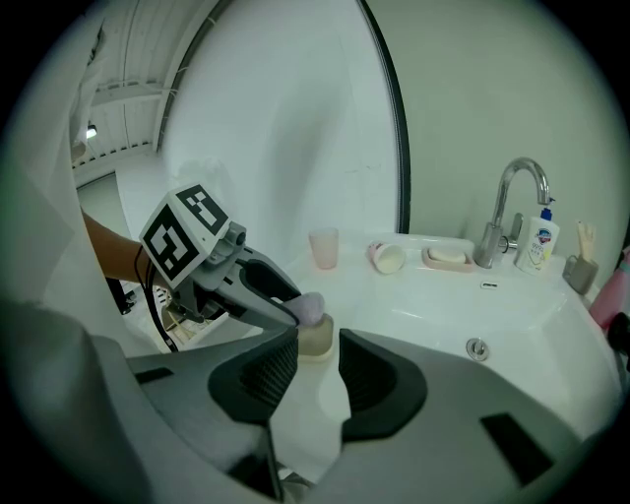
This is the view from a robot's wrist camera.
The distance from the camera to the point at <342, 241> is 49.3 centimetres.
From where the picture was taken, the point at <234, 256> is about 16.7 centimetres away.
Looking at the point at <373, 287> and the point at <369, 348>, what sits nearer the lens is the point at <369, 348>.
